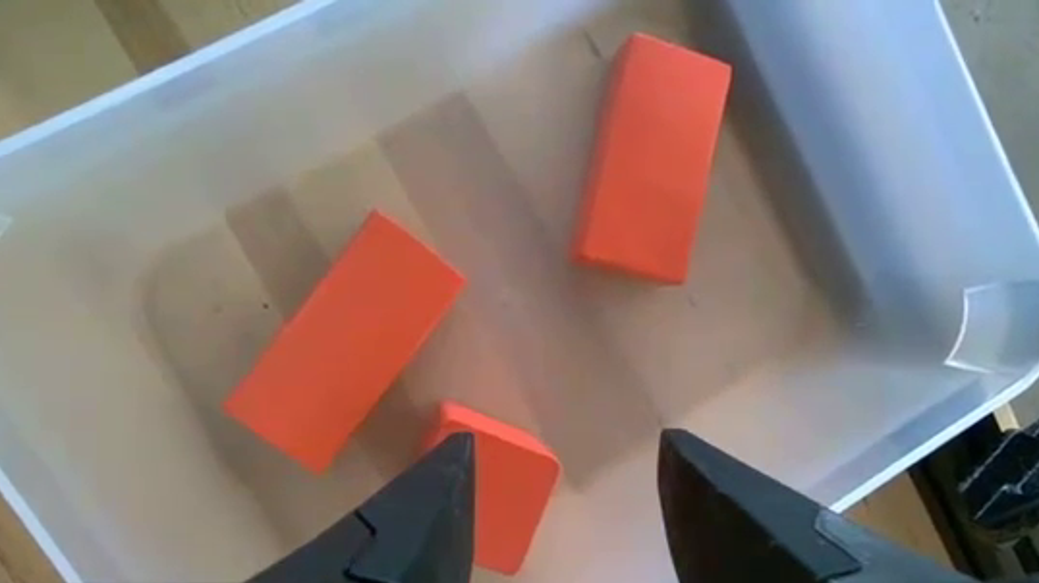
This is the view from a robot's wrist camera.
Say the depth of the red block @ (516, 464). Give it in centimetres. Roughly 16cm.
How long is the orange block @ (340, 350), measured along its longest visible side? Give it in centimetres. Best guess, 6cm.
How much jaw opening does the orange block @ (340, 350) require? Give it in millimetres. About 28mm.
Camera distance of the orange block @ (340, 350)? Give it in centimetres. The camera is 15cm from the orange block @ (340, 350).
